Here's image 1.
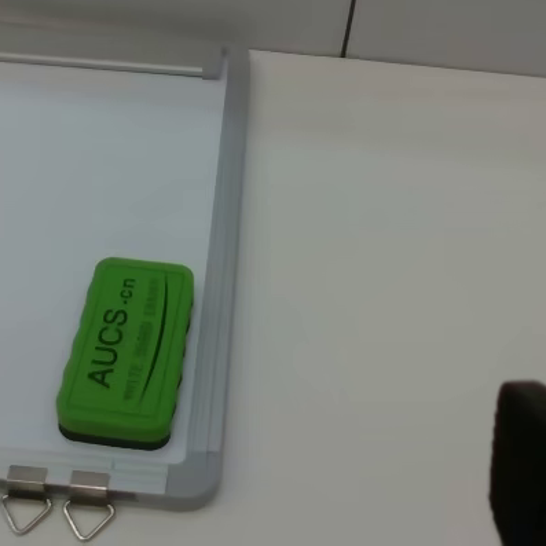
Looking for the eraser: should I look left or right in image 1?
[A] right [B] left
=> B
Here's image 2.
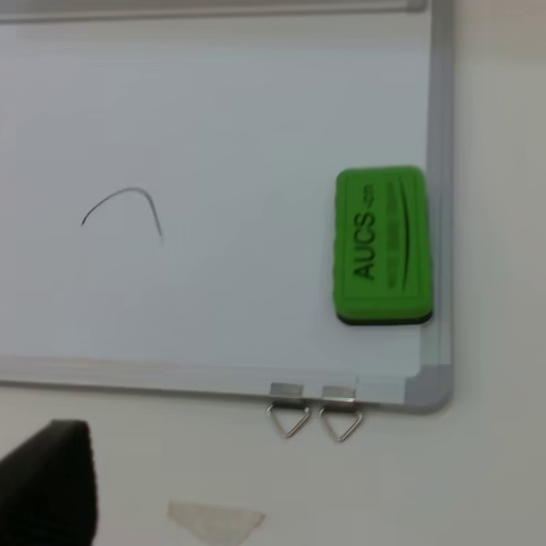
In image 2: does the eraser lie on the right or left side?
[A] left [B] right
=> B
